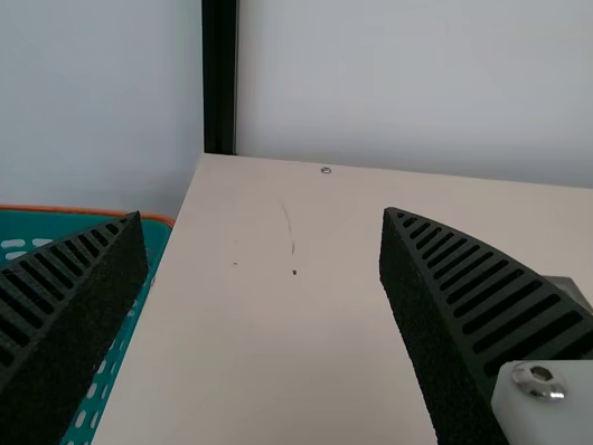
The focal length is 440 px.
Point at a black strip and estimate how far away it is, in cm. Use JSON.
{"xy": [218, 51], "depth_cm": 50.1}
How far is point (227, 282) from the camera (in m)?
0.395
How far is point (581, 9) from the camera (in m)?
0.519
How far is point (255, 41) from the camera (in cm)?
53.7
